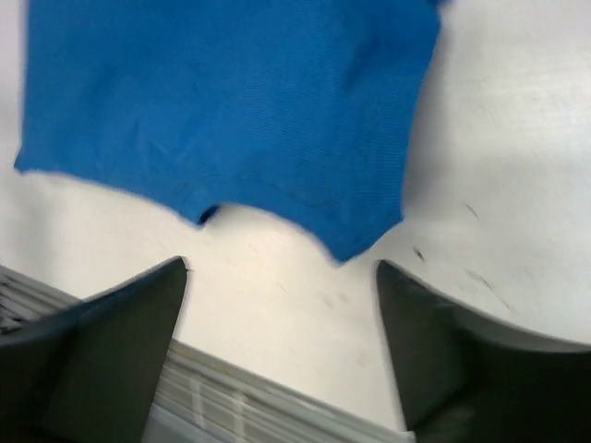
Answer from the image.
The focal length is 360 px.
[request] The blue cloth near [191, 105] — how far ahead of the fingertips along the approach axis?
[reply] ~20.4 cm
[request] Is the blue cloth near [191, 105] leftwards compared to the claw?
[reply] yes
